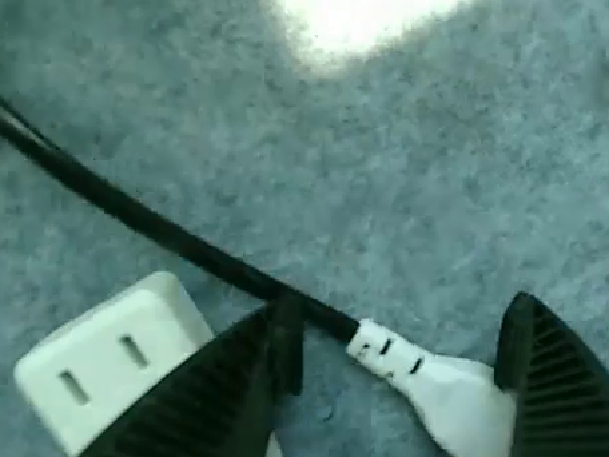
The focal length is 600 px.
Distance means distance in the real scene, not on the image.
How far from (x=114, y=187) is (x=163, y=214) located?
0.47 inches

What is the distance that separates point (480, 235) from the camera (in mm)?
141

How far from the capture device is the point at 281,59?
137 mm

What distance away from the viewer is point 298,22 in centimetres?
13.8

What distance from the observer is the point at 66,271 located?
0.139 metres

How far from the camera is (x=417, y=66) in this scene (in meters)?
0.138

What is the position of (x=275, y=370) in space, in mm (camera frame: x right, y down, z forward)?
(-5, 26, 112)

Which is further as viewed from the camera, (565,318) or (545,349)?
(565,318)

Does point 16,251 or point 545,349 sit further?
point 16,251

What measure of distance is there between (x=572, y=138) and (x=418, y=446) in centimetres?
8.2

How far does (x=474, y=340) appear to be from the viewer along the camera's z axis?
0.141 m

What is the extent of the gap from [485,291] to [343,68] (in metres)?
0.062

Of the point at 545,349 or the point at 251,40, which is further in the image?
the point at 251,40

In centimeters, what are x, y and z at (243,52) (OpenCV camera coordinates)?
(-1.4, -4.0, 13.8)

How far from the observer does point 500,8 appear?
0.138 meters

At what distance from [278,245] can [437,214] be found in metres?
0.038

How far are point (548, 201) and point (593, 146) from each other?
0.018 meters

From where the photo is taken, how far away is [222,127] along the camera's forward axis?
5.42 inches

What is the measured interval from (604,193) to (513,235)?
2.5 centimetres

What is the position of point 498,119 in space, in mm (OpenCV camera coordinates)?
(46, -26, 140)

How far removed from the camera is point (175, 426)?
0.302ft
